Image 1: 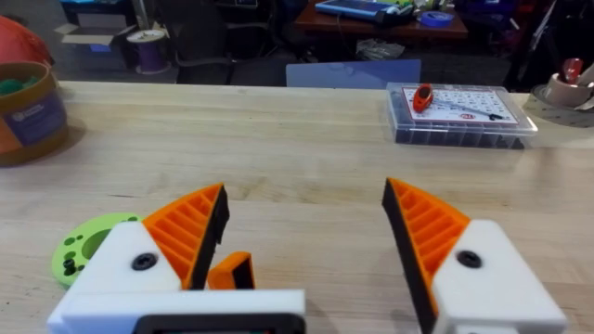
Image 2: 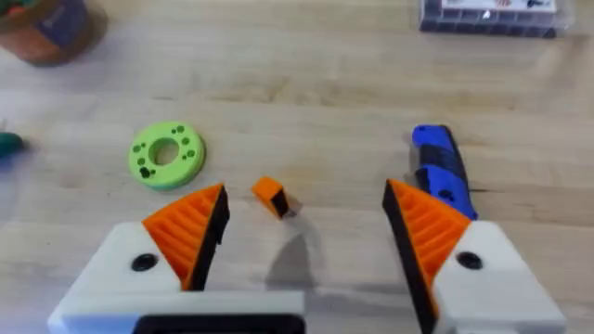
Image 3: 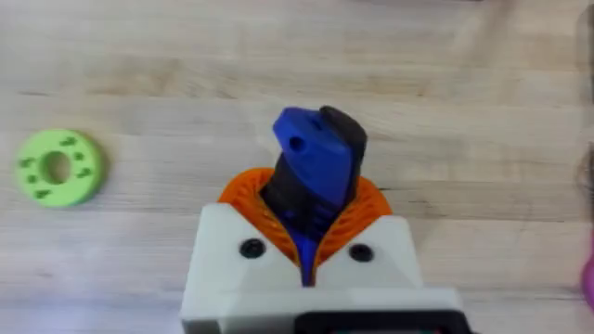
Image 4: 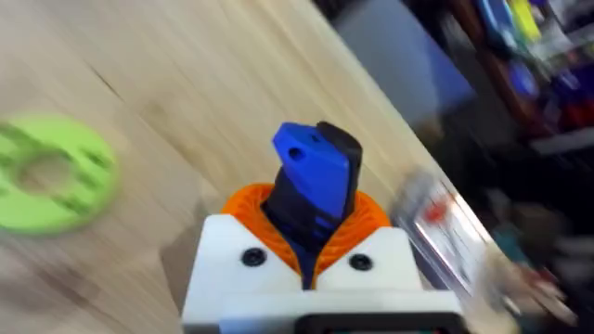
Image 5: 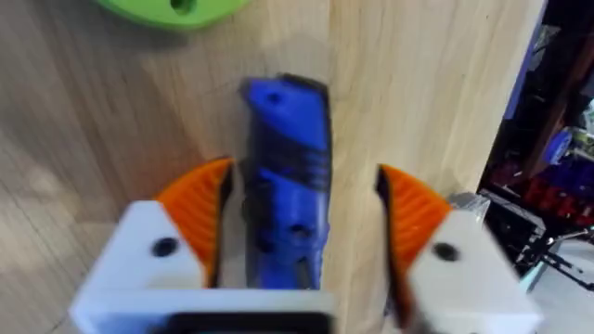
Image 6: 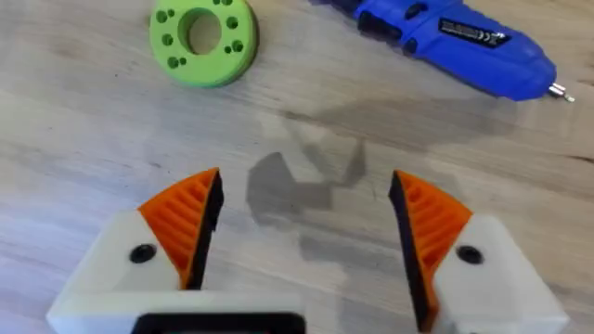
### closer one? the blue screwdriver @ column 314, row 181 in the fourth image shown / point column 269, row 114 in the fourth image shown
blue screwdriver @ column 314, row 181 in the fourth image shown

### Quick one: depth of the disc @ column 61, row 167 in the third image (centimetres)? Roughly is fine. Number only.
39

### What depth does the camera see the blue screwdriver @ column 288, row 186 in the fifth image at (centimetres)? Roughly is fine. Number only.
17

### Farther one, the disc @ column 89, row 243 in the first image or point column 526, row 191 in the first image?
point column 526, row 191 in the first image

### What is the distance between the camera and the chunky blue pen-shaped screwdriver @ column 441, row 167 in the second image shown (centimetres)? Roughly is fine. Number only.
37

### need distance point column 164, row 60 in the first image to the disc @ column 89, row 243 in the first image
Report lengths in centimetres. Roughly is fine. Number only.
319

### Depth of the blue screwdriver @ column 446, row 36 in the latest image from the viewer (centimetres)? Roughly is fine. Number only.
25

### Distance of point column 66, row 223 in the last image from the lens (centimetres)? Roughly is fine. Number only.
33

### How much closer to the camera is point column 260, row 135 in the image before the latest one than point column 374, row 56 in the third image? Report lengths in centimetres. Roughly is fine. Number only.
26

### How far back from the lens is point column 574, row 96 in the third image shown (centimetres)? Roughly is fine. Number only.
43

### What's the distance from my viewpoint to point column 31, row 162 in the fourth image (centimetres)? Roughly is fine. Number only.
24

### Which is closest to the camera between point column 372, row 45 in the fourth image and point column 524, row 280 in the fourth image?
point column 524, row 280 in the fourth image

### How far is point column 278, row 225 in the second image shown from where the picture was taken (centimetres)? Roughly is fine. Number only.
39

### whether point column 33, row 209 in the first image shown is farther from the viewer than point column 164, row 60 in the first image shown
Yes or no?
no

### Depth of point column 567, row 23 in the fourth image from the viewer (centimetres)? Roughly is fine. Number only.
145

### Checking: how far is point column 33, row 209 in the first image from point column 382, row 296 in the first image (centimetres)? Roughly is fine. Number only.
40

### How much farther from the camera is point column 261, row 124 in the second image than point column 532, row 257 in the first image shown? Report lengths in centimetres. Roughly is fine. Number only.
10

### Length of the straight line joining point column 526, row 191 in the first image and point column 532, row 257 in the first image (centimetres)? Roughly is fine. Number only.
11

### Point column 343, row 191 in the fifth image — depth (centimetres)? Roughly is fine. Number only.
28

